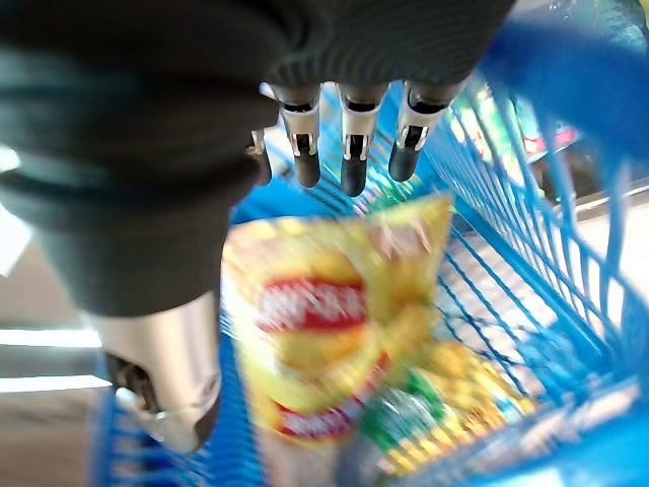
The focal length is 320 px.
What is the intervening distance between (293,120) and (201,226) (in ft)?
0.37

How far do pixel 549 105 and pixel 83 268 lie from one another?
0.15 m

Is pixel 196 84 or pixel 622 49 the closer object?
pixel 196 84

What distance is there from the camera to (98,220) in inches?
2.39

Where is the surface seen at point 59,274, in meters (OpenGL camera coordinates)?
(-0.057, -0.004, -0.073)

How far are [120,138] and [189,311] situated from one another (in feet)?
0.16

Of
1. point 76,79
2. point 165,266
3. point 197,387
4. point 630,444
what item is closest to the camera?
point 76,79

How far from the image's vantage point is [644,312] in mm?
167

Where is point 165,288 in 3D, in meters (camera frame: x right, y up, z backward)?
(-0.035, -0.007, -0.078)

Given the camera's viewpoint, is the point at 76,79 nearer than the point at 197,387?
Yes

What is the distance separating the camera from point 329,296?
161mm

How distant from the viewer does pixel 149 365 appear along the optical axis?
91mm

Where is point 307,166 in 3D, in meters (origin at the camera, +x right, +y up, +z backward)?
(-0.001, 0.057, -0.197)

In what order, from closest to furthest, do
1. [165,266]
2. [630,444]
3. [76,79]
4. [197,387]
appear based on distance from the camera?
[76,79], [165,266], [197,387], [630,444]

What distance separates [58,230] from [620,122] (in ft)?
0.48

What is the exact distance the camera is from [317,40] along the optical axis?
6.3 cm

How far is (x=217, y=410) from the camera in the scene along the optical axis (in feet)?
0.39

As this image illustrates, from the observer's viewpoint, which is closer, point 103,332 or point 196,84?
point 196,84

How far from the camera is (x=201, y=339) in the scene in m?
0.10

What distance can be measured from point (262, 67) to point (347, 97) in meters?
0.10

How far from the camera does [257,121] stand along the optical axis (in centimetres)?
6.7

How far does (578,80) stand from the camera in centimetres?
9.7

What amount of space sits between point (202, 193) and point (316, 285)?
100mm
